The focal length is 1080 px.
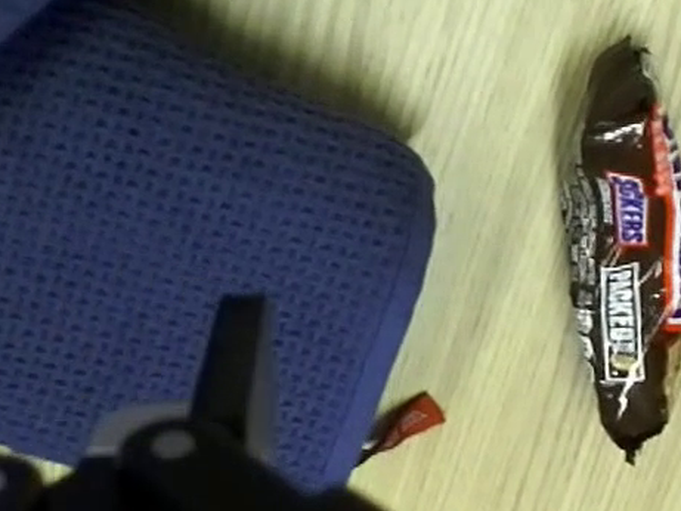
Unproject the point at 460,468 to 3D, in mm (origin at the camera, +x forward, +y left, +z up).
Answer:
(362, -40, -71)

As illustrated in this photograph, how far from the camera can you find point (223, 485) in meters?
0.110

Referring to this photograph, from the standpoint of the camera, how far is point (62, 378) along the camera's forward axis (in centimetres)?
28.8

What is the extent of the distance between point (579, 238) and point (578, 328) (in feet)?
0.091

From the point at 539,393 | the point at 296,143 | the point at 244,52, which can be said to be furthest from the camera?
the point at 539,393

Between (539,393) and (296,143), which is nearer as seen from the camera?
(296,143)

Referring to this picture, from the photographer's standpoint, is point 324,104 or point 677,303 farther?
point 677,303

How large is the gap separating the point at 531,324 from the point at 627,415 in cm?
3.9

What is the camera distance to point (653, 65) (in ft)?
0.941

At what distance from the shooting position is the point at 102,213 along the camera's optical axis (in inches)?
10.62

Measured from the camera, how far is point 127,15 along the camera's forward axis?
269 mm

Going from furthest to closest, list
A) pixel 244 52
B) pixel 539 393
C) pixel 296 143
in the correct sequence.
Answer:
pixel 539 393, pixel 244 52, pixel 296 143

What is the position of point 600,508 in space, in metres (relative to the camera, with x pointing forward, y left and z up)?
(0.369, -0.088, -0.086)

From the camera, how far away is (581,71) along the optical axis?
0.954 feet

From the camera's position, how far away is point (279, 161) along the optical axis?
26.5cm

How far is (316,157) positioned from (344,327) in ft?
0.143

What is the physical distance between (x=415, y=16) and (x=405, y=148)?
0.123 ft

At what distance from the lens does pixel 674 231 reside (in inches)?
11.28

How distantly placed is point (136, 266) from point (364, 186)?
6.1cm

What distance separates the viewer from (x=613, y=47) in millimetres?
280

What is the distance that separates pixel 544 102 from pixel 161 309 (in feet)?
0.385

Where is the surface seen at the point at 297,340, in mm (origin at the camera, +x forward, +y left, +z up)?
(276, 11, -22)
